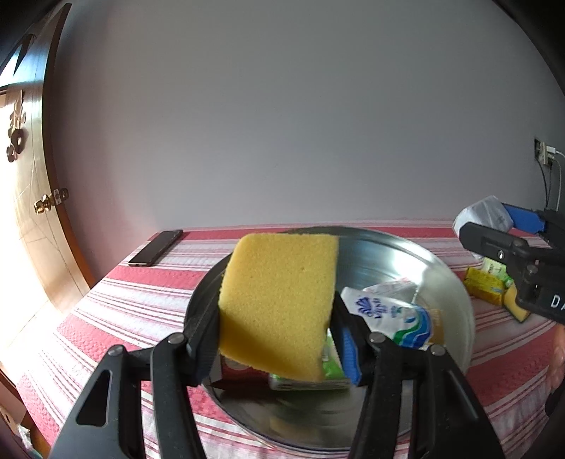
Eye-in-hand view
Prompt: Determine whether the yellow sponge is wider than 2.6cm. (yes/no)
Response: Yes.

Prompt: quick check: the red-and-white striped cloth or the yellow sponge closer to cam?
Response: Looks like the yellow sponge.

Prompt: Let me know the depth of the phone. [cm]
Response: About 42.7cm from the camera.

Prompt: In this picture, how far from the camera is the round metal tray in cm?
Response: Around 16.2cm.

